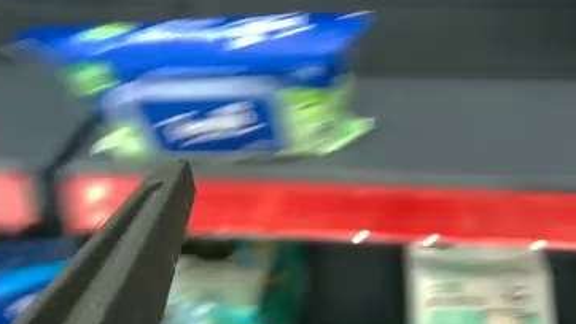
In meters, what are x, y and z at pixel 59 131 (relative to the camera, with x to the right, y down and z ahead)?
(-0.178, -0.023, 0.442)

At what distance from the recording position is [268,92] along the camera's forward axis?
13.83 inches

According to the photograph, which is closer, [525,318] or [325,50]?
[325,50]

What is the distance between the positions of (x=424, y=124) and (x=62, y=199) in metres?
0.28

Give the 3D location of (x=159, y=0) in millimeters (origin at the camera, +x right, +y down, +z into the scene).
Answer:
(-146, -188, 653)

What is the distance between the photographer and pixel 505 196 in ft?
1.12

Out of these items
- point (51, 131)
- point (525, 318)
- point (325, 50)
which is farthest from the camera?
point (525, 318)

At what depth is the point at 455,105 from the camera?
429 millimetres

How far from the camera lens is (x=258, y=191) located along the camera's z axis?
384 mm

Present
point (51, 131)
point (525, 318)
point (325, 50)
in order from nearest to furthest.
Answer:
point (325, 50) < point (51, 131) < point (525, 318)

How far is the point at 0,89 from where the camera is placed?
0.51 m

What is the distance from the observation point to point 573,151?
360mm

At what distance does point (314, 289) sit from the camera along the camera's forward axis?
0.80m

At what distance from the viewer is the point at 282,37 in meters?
0.33

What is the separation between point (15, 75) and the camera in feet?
1.74

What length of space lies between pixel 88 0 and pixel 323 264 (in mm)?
471

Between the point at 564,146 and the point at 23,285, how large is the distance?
62.4cm

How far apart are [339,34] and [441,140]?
12.6cm

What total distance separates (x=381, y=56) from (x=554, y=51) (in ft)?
0.55

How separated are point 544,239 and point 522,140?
80 mm

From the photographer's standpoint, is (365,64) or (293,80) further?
(365,64)

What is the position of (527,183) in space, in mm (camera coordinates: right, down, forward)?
(165, 14, 341)
